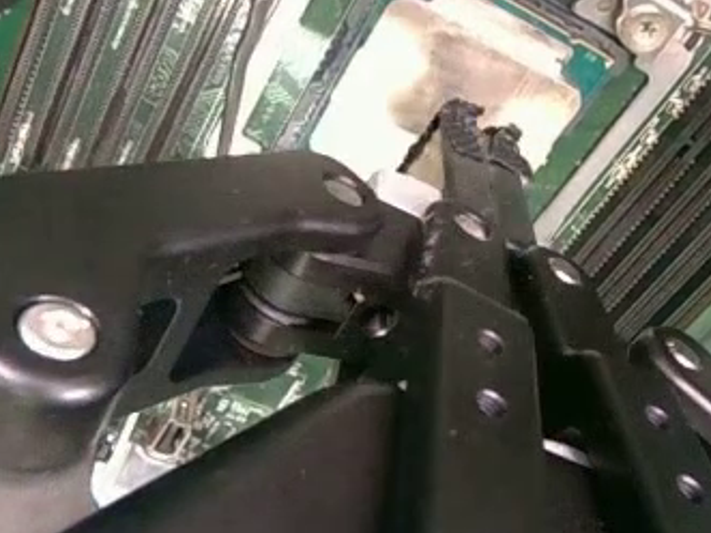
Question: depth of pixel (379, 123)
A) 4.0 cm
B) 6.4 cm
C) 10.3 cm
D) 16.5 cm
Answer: D

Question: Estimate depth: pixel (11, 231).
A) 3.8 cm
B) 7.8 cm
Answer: B

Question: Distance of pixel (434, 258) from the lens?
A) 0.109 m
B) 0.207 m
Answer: A

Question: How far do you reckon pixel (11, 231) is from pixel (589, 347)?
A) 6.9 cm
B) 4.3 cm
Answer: A

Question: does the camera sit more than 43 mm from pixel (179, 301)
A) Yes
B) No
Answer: A

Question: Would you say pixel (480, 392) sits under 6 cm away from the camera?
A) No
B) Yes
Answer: A

